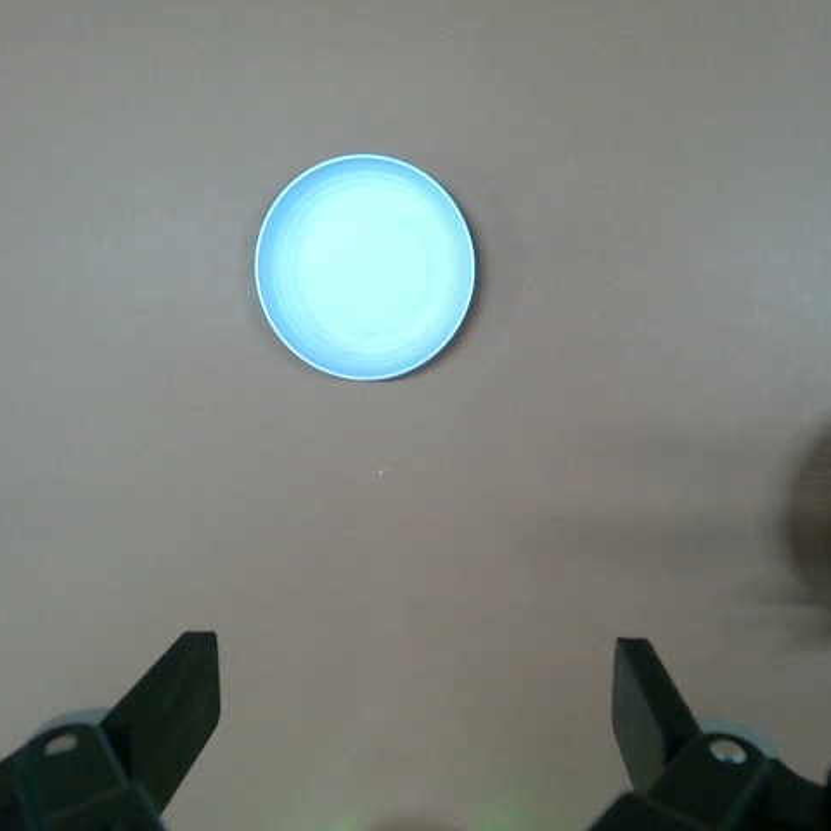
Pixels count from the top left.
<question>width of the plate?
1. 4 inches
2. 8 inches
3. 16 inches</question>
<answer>2.</answer>
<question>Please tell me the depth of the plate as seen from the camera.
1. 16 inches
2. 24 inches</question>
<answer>2.</answer>
